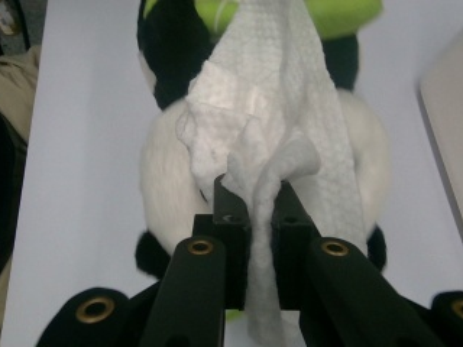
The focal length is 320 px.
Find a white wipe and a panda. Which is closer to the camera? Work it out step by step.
White wipe: pixel (262, 127), depth ~ 9.7 cm
Panda: pixel (177, 44), depth ~ 16.2 cm
Depths: 9.7 < 16.2
Closer: white wipe
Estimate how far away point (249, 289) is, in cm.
8.0
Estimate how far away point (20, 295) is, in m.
0.195
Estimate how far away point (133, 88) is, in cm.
26.7
